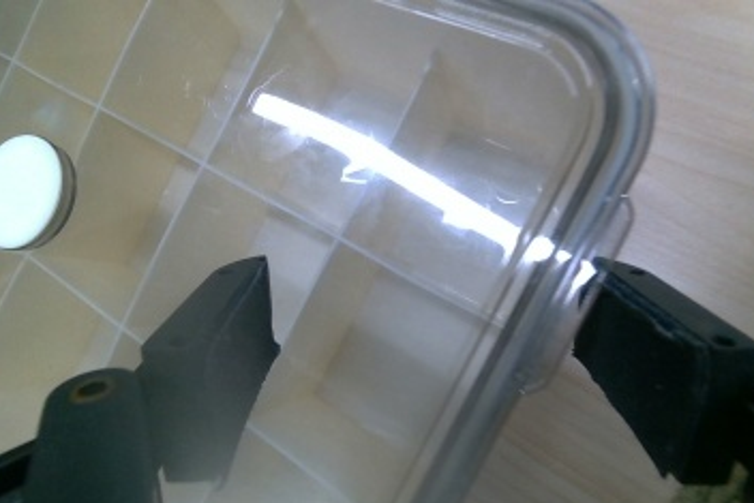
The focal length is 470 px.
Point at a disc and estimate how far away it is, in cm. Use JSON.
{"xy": [22, 191], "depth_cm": 13.6}
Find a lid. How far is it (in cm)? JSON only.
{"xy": [358, 97], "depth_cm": 19.3}
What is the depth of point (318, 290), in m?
0.144
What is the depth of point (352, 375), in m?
0.181
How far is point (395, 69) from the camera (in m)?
0.163
